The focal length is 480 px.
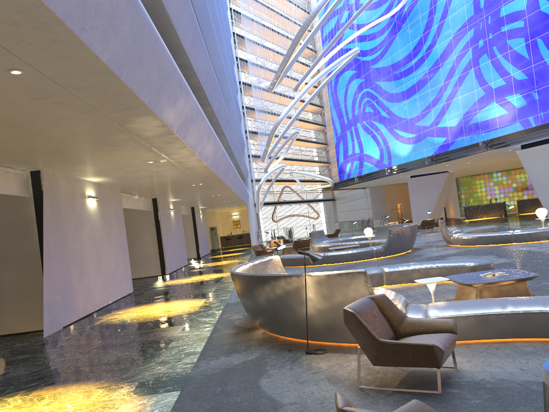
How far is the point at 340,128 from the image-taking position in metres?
45.6

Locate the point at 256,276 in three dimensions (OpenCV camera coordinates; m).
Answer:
(-0.25, 0.75, 6.62)

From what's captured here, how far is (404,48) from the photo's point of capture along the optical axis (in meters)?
34.6

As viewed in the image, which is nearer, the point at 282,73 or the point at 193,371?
the point at 193,371

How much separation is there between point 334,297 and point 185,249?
21.1 meters

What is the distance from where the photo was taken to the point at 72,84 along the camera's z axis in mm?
5214

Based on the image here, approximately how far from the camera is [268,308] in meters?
6.61

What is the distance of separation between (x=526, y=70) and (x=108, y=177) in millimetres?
22515

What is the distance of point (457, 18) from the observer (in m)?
29.2

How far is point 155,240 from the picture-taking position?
69.0 ft

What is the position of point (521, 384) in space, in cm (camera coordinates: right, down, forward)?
(215, 141, 413)

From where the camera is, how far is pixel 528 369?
14.6 ft

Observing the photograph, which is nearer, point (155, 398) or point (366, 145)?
point (155, 398)

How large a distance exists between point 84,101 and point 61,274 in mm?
5786

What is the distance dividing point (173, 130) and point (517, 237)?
39.8 feet

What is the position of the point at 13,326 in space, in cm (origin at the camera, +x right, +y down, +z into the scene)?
(-562, 225, 1021)

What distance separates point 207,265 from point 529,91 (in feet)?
62.5

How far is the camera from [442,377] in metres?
4.55

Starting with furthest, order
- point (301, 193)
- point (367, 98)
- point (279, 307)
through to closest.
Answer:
point (301, 193), point (367, 98), point (279, 307)

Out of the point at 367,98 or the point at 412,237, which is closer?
the point at 412,237

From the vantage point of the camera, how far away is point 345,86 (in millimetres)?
43690

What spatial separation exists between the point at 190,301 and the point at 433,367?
8465 mm

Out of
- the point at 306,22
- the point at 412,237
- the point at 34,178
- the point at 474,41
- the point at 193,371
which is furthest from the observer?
the point at 474,41
